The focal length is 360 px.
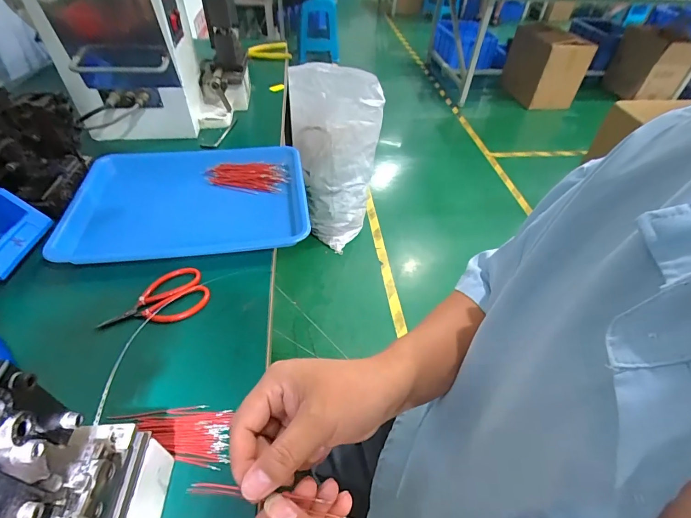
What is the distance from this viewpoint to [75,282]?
444 millimetres

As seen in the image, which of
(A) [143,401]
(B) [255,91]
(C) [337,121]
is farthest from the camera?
(C) [337,121]

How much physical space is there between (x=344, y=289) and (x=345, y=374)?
115.6cm

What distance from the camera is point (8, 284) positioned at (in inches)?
17.07

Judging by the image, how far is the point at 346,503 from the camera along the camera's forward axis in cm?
24.9

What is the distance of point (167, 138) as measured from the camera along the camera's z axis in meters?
0.684

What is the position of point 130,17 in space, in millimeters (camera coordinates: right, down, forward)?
(-240, -269, 402)

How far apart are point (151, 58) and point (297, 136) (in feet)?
2.671

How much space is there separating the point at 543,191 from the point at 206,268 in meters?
2.063

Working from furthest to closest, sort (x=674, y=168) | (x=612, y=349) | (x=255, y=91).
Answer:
(x=255, y=91) > (x=674, y=168) > (x=612, y=349)

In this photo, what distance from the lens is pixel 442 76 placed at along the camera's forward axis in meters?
2.579

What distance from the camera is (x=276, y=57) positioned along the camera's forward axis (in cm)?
100.2

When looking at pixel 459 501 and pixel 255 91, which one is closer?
pixel 459 501

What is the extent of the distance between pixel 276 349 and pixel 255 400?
983mm

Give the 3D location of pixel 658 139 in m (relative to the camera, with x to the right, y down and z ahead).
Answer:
(0.188, -0.072, 0.215)

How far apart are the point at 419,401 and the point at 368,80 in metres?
1.182

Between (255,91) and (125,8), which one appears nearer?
(125,8)

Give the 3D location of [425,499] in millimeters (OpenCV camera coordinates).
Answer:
(76, 228, 339)

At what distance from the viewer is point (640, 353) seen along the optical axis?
161 millimetres

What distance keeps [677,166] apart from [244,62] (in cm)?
78.7

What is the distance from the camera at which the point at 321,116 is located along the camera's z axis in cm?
120.4

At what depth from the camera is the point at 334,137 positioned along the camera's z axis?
49.30 inches

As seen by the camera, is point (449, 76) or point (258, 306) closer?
point (258, 306)
